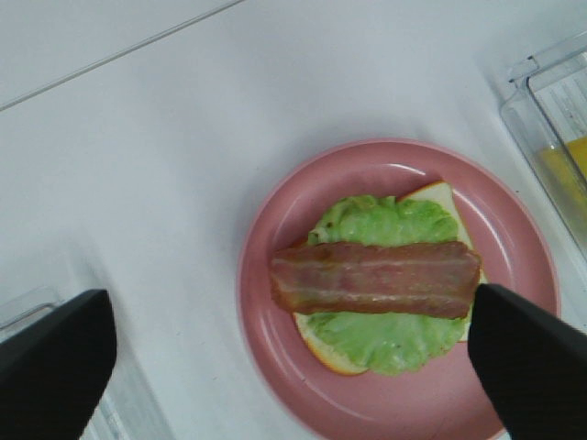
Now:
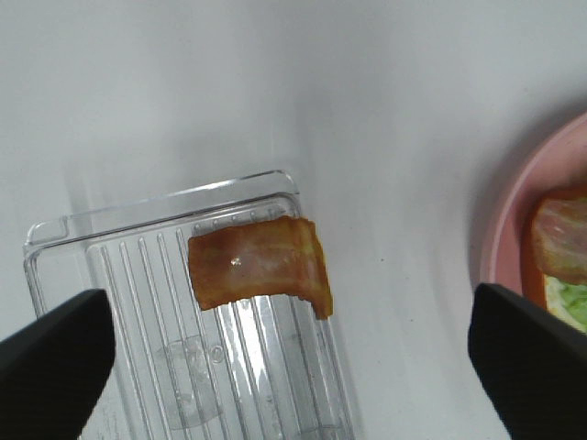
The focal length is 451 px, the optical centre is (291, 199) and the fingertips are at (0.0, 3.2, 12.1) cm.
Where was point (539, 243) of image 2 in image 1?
[277, 287]
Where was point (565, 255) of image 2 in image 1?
[298, 292]
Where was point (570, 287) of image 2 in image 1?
[313, 317]
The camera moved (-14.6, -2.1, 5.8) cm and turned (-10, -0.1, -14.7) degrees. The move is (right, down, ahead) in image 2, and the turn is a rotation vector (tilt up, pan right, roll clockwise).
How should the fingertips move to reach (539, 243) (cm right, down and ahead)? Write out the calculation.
Match in image 1: (277, 287)
Lens distortion: small
Without the rotation = (277, 287) rotated by (10, 0.1, 14.7) degrees = (266, 202)
Disparity in x = 266 − 539 = -273 px
Pixels from centre = 266 − 291 = -25 px
Depth = (focal length × move right − pixels from centre × move ahead) / disparity = (451 × (-14.6) − (-25) × 5.8) / (-273) = (-6584.6 − (-145)) / (-273) = -6439.6 / (-273) = 23.6 cm
Right of the camera ≈ 12.8 cm
Down from the camera ≈ 2.2 cm
Offset = (right, down, depth) − fingertips = (12.8, 2.2, 23.6) − (0.0, 3.2, 12.1) = (12.8, -1.0, 11.5) cm
Between the fingers? no
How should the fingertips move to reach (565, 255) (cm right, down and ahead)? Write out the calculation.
Match in image 1: (298, 292)
Lens distortion: small
Without the rotation = (298, 292) rotated by (10, 0.1, 14.7) degrees = (285, 212)
Disparity in x = 285 − 565 = -280 px
Pixels from centre = 285 − 291 = -6 px
Depth = (focal length × move right − pixels from centre × move ahead) / disparity = (451 × (-14.6) − (-6) × 5.8) / (-280) = (-6584.6 − (-34.8)) / (-280) = -6549.8 / (-280) = 23.4 cm
Right of the camera ≈ 14.0 cm
Down from the camera ≈ 2.8 cm
Offset = (right, down, depth) − fingertips = (14.0, 2.8, 23.4) − (0.0, 3.2, 12.1) = (14.0, -0.4, 11.3) cm
Between the fingers? no
